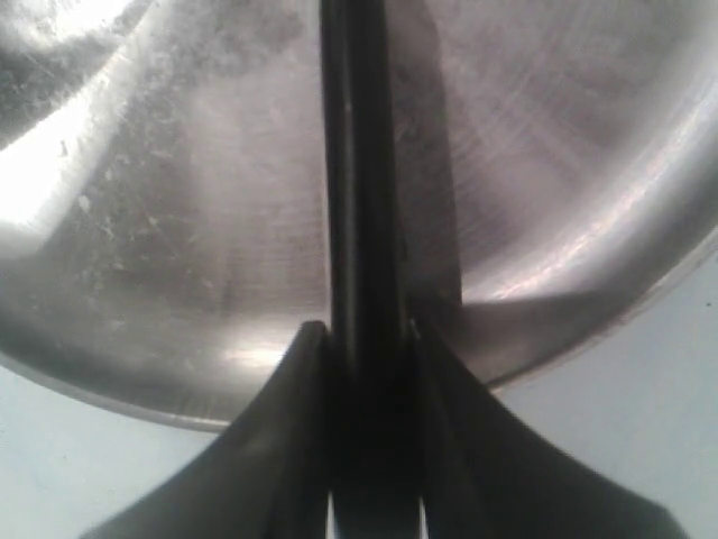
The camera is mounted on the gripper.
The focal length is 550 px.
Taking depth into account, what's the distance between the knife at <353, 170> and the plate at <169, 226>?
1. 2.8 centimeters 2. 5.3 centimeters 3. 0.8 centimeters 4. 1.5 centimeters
2
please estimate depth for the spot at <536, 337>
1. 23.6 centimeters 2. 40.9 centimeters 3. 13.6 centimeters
3
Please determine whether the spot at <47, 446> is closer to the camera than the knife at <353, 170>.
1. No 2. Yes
1
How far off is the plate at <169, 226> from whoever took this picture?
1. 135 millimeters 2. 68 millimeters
1
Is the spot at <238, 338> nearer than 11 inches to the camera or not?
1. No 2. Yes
2
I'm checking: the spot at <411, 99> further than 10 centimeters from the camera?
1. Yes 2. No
1
